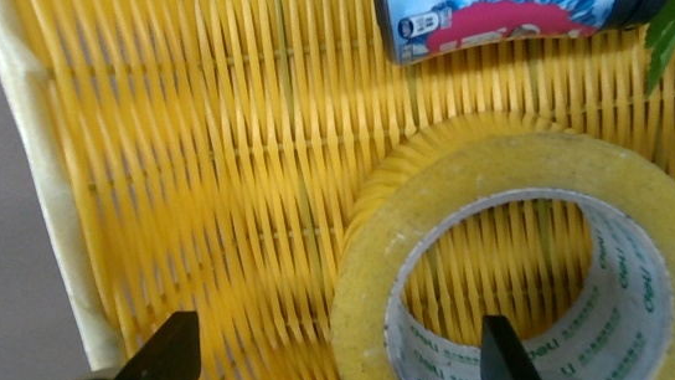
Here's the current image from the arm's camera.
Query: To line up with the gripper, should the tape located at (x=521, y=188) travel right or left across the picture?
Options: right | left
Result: left
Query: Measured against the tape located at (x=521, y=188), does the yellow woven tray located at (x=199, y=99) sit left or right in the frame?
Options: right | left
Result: left
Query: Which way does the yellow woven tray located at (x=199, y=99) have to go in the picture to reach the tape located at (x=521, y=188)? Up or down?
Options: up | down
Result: down
